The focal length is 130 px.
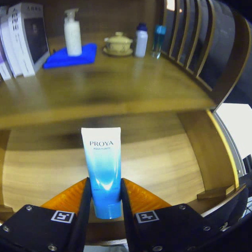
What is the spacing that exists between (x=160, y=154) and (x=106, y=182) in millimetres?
200

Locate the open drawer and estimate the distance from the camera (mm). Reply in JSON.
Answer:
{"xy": [38, 168], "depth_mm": 227}

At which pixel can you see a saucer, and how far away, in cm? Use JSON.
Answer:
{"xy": [118, 54], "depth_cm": 31.5}

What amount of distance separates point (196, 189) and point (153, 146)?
0.565 ft

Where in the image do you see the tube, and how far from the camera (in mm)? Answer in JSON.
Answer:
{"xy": [102, 168], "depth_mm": 120}

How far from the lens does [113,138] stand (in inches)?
4.71

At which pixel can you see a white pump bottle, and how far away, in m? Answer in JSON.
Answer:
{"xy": [72, 33], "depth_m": 0.230}

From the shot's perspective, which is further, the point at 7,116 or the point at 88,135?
the point at 7,116

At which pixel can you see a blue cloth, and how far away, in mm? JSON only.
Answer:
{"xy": [84, 56], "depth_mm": 277}

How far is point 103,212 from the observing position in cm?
11.4

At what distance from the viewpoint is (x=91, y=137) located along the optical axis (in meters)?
0.116

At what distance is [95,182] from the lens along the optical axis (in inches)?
4.69

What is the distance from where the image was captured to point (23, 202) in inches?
6.60

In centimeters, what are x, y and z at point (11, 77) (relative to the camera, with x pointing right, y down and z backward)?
(-30.7, -15.9, -22.9)

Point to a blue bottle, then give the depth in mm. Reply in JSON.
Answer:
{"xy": [159, 40], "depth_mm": 319}

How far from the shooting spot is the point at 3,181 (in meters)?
0.181

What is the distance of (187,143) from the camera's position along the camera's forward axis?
32.1 cm

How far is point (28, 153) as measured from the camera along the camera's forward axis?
0.242m

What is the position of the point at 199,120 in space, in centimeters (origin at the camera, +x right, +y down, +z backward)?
(17.8, -1.4, -27.7)

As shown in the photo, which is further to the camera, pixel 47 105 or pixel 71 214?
pixel 47 105

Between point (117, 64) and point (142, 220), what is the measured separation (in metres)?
0.339

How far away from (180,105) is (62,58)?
1.007ft

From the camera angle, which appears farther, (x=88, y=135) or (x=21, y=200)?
(x=21, y=200)
